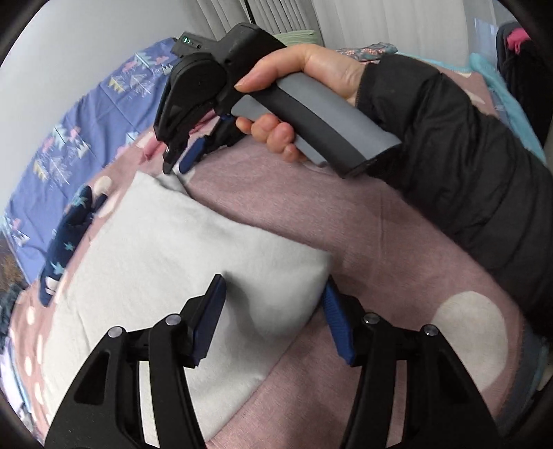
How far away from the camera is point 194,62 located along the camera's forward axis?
10.4 centimetres

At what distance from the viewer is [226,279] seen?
0.398 feet

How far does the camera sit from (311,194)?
0.150 m

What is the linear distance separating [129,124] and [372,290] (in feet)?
3.689

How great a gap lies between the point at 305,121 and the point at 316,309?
111 mm

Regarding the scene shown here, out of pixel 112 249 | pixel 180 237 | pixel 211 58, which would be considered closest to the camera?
pixel 211 58

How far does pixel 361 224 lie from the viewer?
12.8 cm

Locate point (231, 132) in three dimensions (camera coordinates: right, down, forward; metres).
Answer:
(-0.045, -0.099, 0.209)

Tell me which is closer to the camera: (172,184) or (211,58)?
(211,58)

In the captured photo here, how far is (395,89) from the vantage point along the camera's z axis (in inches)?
3.36

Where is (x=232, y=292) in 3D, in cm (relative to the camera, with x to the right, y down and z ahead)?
(-2.4, 3.8, 11.7)

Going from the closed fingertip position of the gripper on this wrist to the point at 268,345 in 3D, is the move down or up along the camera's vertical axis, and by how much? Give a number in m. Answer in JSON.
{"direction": "down", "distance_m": 0.029}

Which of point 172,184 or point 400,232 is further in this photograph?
point 172,184

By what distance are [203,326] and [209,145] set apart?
0.193 m

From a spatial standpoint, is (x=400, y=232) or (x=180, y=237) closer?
(x=400, y=232)

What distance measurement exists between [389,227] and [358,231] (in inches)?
0.84

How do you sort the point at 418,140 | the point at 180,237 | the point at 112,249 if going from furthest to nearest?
the point at 112,249 → the point at 180,237 → the point at 418,140

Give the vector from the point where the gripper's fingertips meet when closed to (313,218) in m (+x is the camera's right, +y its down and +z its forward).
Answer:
(0.026, -0.040, 0.009)

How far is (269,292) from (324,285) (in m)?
0.029

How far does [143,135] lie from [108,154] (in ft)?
1.170

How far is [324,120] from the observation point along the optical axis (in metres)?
0.113

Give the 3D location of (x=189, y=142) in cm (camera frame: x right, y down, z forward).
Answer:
(-12.3, -12.0, 27.5)

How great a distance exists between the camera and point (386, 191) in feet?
0.440

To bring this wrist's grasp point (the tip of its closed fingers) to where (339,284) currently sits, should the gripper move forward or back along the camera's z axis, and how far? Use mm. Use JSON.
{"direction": "back", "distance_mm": 19}

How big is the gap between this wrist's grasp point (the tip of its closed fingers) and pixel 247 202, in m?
0.065

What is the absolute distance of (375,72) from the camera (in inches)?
3.64

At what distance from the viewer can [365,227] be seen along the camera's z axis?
0.126 metres
